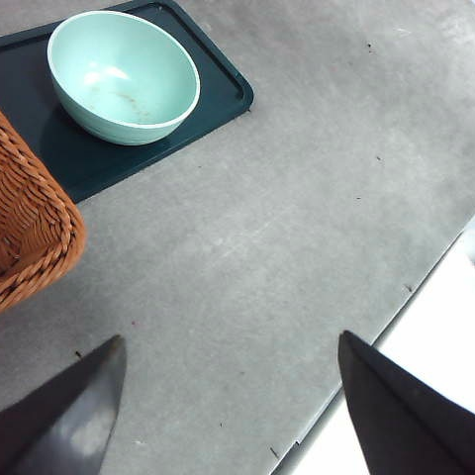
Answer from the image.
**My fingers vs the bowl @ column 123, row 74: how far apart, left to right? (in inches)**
4.1 in left

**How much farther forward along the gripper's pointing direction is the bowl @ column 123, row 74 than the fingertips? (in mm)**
roughly 345 mm

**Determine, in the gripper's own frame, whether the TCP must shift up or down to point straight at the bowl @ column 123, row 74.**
up

